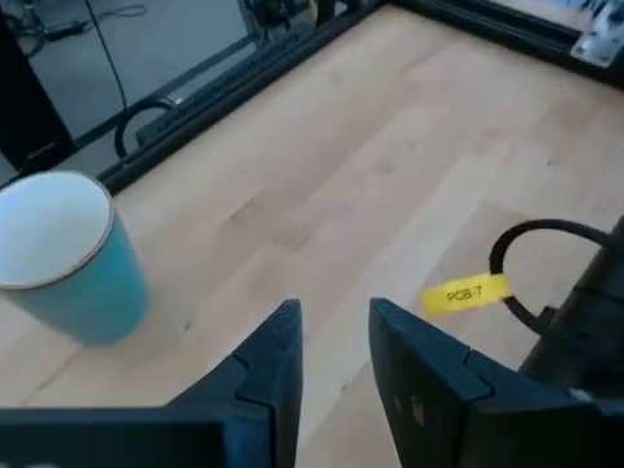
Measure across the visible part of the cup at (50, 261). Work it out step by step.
True size ≈ 13.0 cm
Endpoints: (16, 182), (87, 343)
Apparent size = √((87 − 16)² + (343 − 182)²) = 176 px
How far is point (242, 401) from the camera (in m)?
0.058
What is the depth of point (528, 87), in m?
0.533
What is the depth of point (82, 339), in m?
0.324
